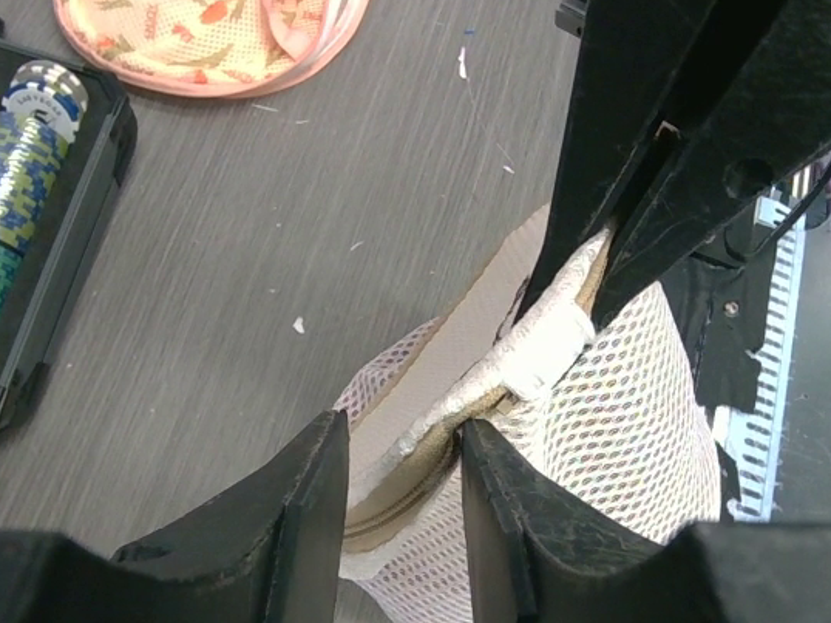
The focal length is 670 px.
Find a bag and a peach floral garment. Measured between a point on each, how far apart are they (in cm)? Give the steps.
Bag: pixel (583, 394), depth ≈ 18.8 cm
Peach floral garment: pixel (201, 33), depth ≈ 41.7 cm
Difference in the image plane ≈ 27.7 cm
Depth difference = 41.7 - 18.8 = 22.9 cm
Distance = √(difference in the image plane² + depth difference²) = √(27.7² + 22.9²) = 35.9 cm
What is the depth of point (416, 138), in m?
0.46
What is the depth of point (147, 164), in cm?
41.9
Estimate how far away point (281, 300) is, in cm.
41.1
